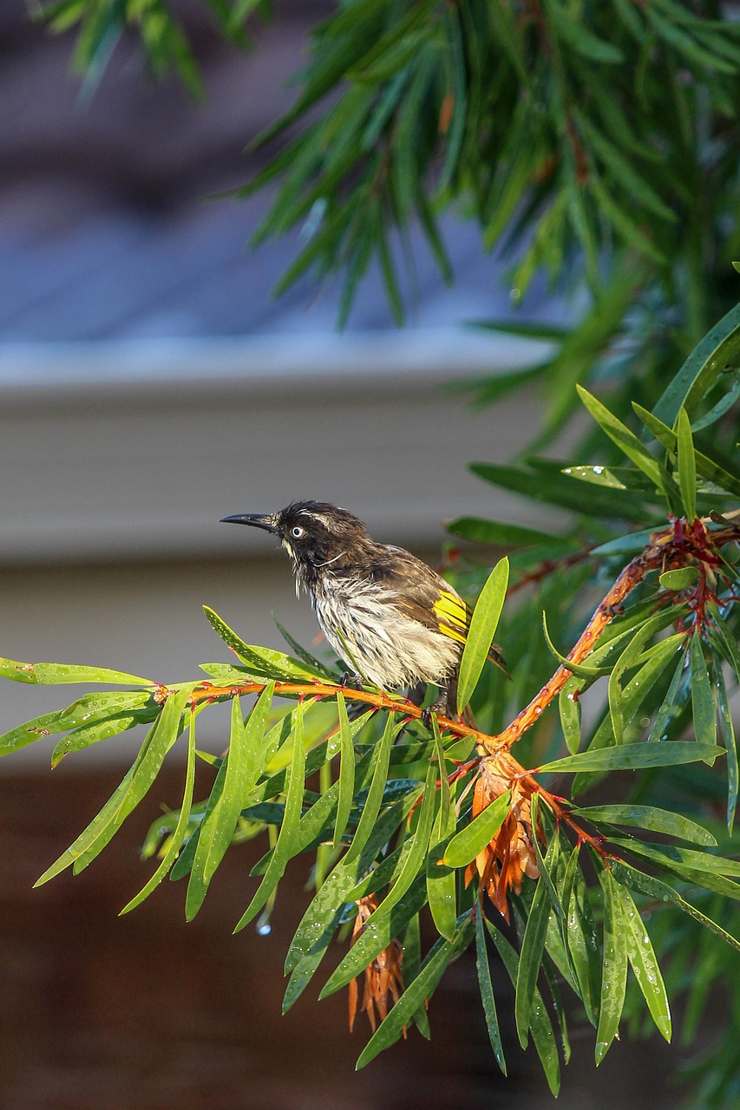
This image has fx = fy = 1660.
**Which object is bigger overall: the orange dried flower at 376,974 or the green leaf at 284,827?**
the green leaf

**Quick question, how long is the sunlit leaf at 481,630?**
4.7cm

